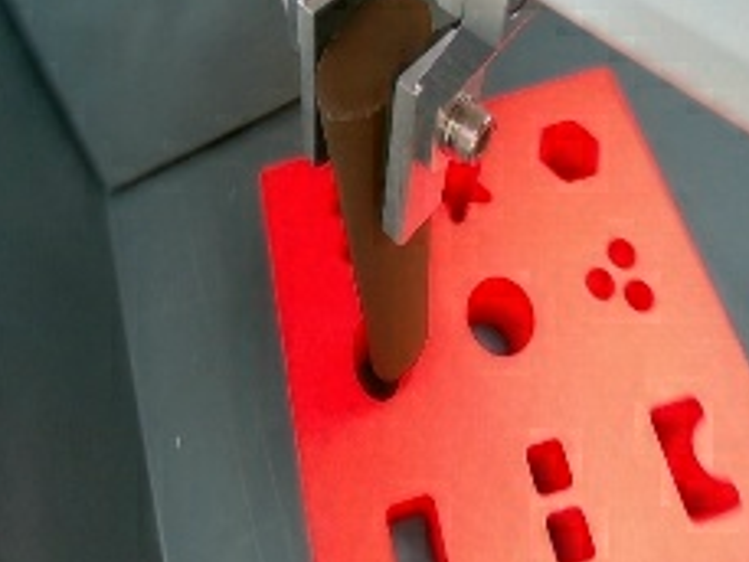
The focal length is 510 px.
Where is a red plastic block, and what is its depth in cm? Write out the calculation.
Pixel: (577, 318)
Edge pixels: (300, 448), (726, 323)
Size in pixels = sqrt((726 - 300)^2 + (448 - 323)^2) = 444 px
Actual size ≈ 22.6 cm
Distance from the camera = focal length * actual size / size in pixels = 510 * 22.6 / 444 = 26.0 cm
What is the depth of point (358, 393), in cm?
26.9
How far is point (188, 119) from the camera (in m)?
0.382
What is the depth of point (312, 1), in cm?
12.2
